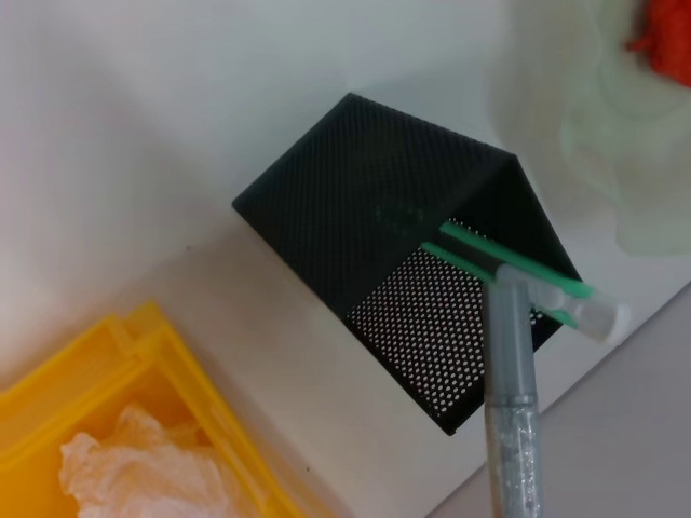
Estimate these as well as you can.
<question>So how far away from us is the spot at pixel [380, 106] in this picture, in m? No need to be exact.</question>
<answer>About 0.25 m</answer>
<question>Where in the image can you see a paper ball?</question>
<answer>[140, 469]</answer>
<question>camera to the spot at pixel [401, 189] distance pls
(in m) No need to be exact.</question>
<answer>About 0.21 m</answer>
